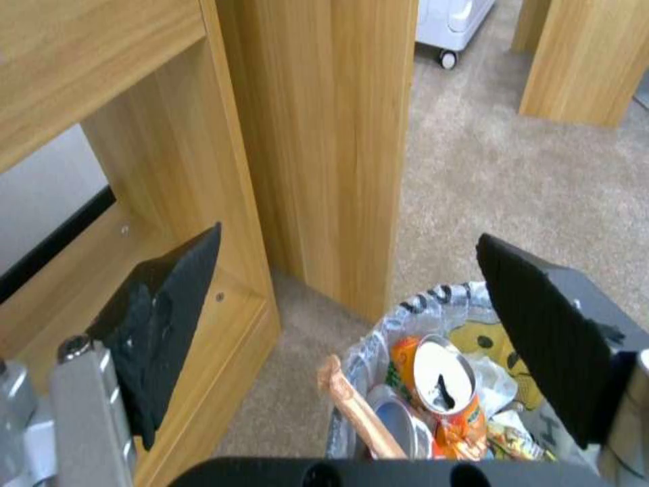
In camera coordinates, the crushed can at [443, 381] has a depth of 289 millimeters.
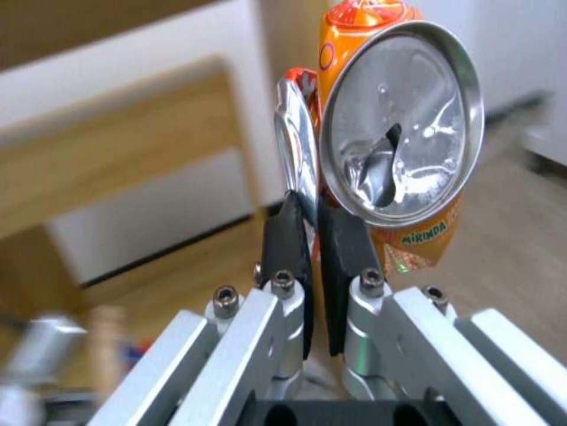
In camera coordinates, pixel [48, 338] has a depth of 224 millimeters.
